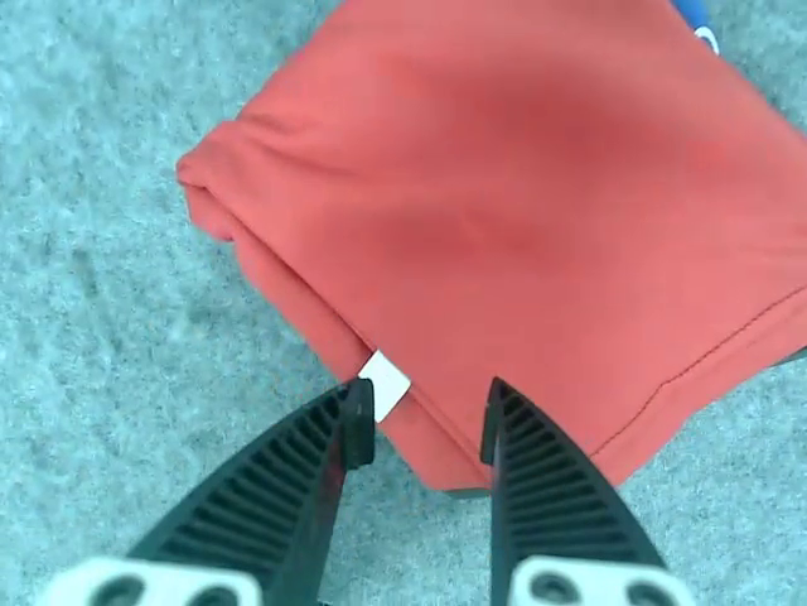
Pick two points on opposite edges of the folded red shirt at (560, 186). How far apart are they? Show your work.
Physical size ≈ 14.1 cm
Endpoints: (342, 380), (712, 52)
Apparent size = √((712 − 342)² + (380 − 52)²) = 494 px
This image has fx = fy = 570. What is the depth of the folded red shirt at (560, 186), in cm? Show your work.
Distance from the camera = focal length × physical size ÷ apparent size = 570 × 14.1 ÷ 494 = 16.3 cm
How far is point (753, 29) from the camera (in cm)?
21.5
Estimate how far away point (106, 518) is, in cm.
23.7
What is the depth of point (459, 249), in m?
0.158
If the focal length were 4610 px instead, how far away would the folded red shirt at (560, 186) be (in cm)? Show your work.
Distance from the camera = focal length × physical size ÷ apparent size = 4610 × 14.1 ÷ 494 = 131.6 cm
